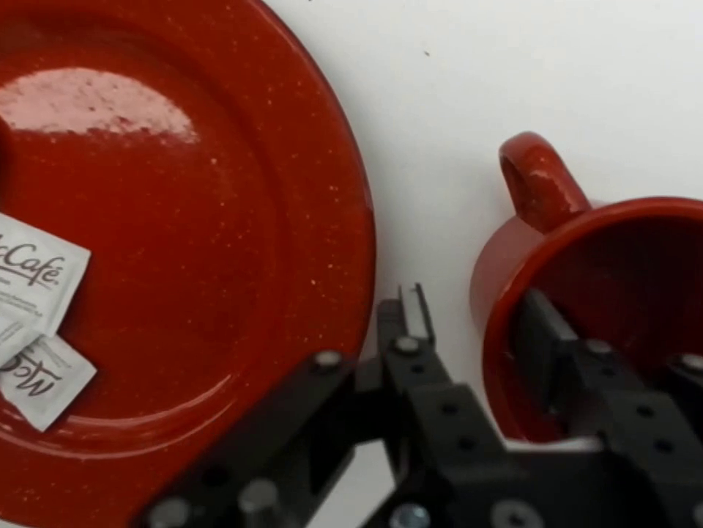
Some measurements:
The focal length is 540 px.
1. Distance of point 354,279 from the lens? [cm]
It's 22.1 cm away.
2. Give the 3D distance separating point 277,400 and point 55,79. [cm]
About 19.8 cm, straight-line.
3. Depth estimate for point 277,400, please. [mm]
It's about 106 mm away.
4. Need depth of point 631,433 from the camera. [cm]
It's 9.1 cm away.
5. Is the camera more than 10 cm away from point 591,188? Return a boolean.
True
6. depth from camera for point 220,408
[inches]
Roughly 9.7 in.
